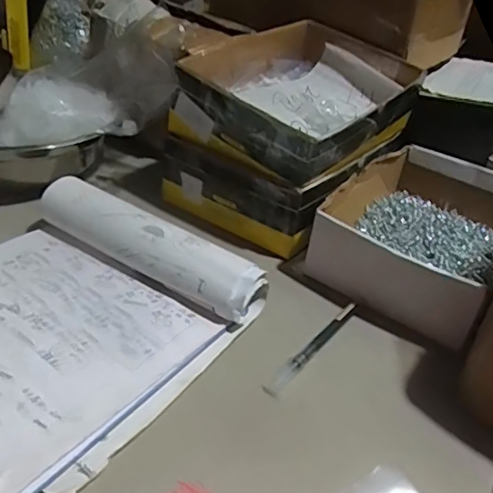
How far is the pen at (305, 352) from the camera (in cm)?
41.2
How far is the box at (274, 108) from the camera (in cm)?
59.0
